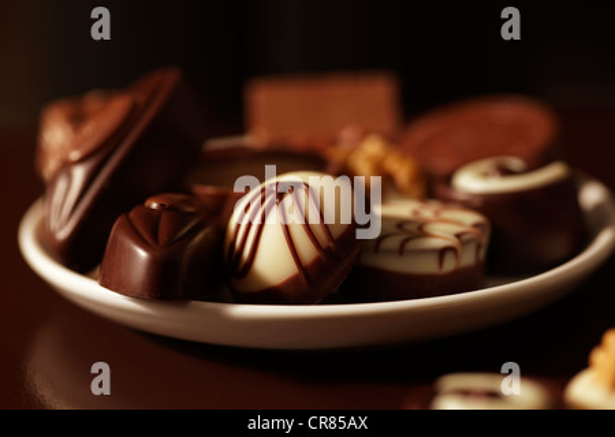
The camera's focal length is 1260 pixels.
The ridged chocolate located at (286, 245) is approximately 0.03 meters in width.
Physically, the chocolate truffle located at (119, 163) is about 0.04 meters in length.
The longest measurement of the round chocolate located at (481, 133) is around 0.04 meters.
